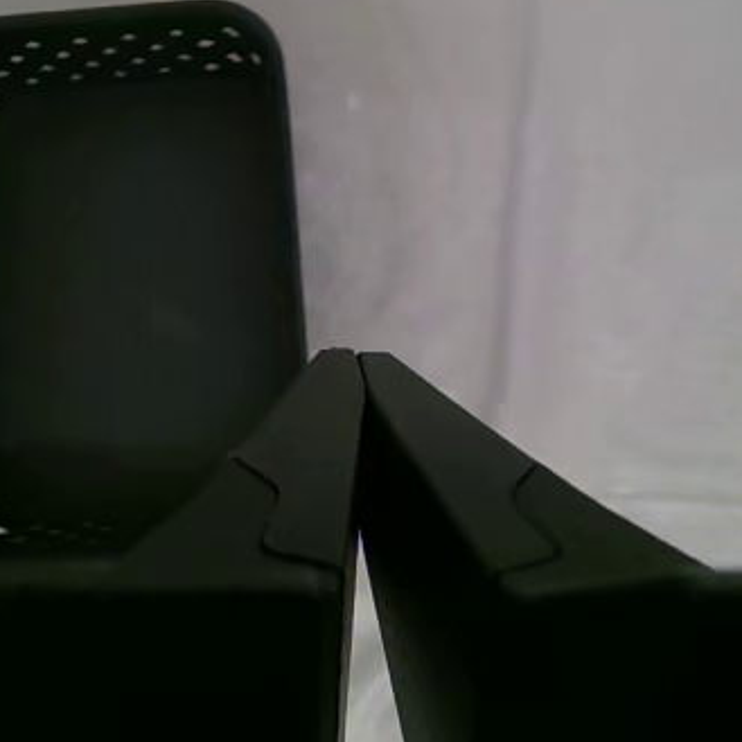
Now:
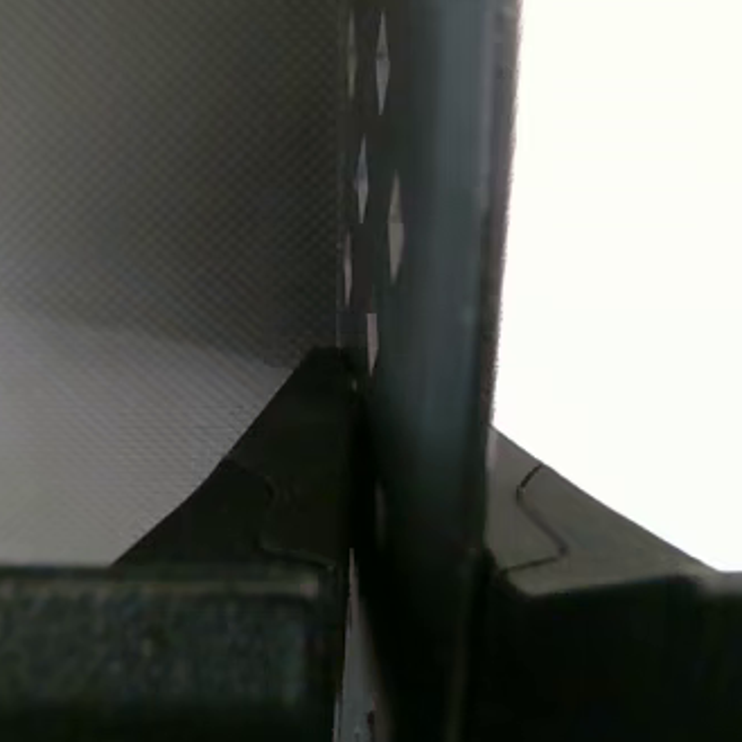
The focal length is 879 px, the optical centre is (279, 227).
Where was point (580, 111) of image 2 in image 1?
[357, 150]
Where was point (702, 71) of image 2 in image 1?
[396, 135]
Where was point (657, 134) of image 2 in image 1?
[384, 156]
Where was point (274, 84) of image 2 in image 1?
[257, 147]
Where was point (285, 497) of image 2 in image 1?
on the gripper
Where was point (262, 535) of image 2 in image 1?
on the gripper
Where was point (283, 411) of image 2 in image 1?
on the gripper
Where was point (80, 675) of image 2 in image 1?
on the gripper
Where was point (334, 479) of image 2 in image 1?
on the gripper
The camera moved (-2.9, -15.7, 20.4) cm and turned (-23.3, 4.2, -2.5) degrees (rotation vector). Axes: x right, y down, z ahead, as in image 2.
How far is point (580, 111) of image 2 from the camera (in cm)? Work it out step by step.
In image 1: (357, 150)
Lens distortion: small
Corrected for the turn = (357, 150) rotated by (23.3, -4.2, 2.5) degrees = (310, -242)
Disparity in y = -242 − 111 = -353 px
Pixels from centre = -242 − 227 = -469 px
Depth = (focal length × move down − pixels from centre × move ahead) ÷ disparity = (879 × (-15.7) − (-469) × 20.4) ÷ (-353) = (-13800.3 − (-9567.6)) ÷ (-353) = -4232.7 ÷ (-353) = 12.0 cm
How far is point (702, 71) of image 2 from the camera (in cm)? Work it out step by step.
In image 1: (396, 135)
Lens distortion: small
Corrected for the turn = (396, 135) rotated by (23.3, -4.2, 2.5) degrees = (355, -259)
Disparity in x = 355 − 702 = -347 px
Pixels from centre = 355 − 279 = 76 px
Depth = (focal length × move right − pixels from centre × move ahead) ÷ disparity = (879 × (-2.9) − 76 × 20.4) ÷ (-347) = (-2549.1 − 1550.4) ÷ (-347) = -4099.5 ÷ (-347) = 11.8 cm
